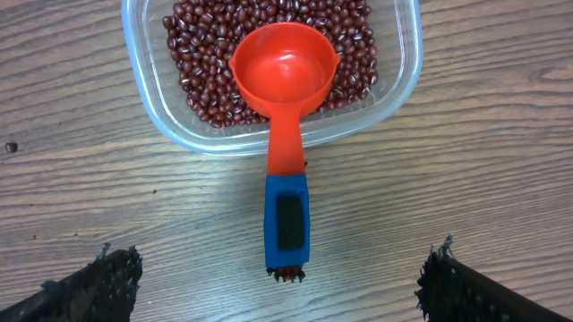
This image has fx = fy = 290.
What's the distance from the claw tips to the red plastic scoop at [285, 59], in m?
0.148
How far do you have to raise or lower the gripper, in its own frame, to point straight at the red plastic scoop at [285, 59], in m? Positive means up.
0.051
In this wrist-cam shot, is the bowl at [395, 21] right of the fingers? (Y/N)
Y
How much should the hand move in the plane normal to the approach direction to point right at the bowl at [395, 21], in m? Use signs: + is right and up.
(0.065, 0.074)
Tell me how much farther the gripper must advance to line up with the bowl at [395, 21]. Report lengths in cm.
11.8
